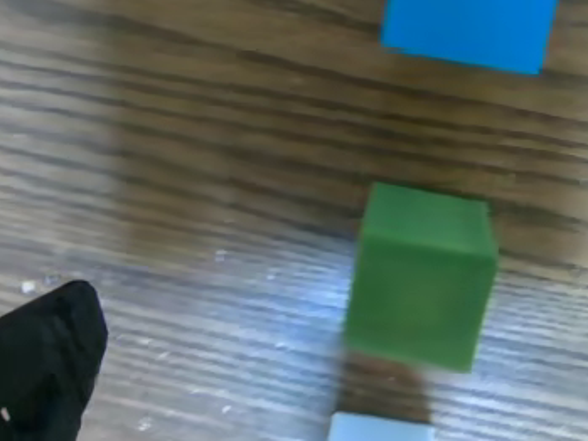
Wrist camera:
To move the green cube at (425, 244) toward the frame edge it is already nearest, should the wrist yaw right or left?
left
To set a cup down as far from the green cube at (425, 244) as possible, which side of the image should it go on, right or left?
left
